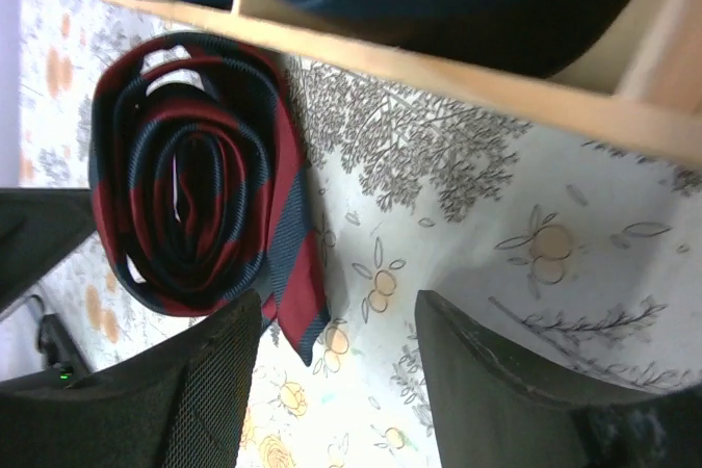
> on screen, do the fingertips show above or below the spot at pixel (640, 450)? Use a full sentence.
In the photo, the fingertips are above the spot at pixel (640, 450).
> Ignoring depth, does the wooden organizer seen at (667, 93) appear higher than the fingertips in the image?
Yes.
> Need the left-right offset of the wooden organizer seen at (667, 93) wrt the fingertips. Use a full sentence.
Compared with the fingertips, the wooden organizer sits off to the side by 4.9 cm right.
